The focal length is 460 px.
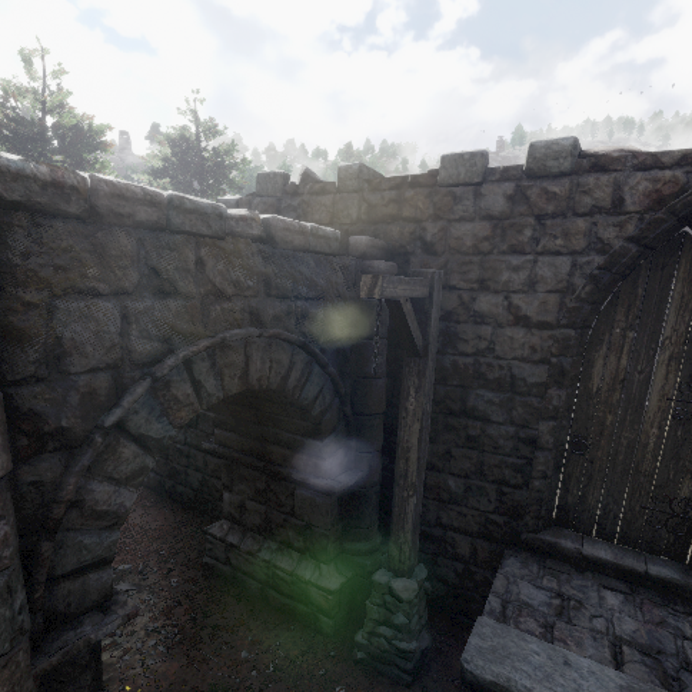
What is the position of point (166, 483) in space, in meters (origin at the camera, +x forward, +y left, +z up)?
(9.02, 3.65, -2.82)

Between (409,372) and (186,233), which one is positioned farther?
(409,372)

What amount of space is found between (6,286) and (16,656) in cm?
216

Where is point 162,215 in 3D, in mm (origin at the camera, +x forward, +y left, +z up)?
(3354, 1322, 926)

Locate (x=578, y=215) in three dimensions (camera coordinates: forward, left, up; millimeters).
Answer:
(5148, -2512, 1394)

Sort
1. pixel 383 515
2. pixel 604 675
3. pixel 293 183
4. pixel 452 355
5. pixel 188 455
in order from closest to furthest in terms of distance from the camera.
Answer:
1. pixel 604 675
2. pixel 452 355
3. pixel 383 515
4. pixel 293 183
5. pixel 188 455

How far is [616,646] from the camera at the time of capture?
4217 millimetres

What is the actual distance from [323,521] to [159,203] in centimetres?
421

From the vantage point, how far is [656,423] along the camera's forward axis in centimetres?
525

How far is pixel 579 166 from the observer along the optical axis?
5.10 metres

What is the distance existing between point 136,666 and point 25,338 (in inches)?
176

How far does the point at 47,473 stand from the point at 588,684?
15.0ft

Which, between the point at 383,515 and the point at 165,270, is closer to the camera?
the point at 165,270

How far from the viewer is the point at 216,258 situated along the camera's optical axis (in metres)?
3.85

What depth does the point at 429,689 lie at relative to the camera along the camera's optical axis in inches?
201

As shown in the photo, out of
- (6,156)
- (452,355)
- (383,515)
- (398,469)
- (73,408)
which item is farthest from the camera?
(383,515)

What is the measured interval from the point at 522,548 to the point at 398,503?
79.0 inches

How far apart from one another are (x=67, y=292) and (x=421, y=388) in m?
3.42

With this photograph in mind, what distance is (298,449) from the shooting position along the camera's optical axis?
5.74 meters

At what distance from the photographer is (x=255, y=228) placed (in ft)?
13.8

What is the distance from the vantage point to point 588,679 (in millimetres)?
3746

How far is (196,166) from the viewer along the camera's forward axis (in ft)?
73.1
